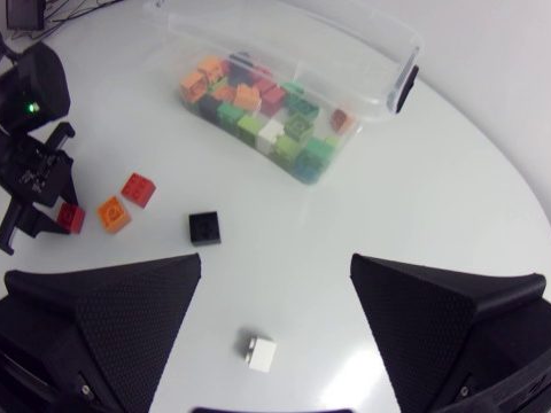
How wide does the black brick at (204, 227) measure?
Probably around 1.2 inches.

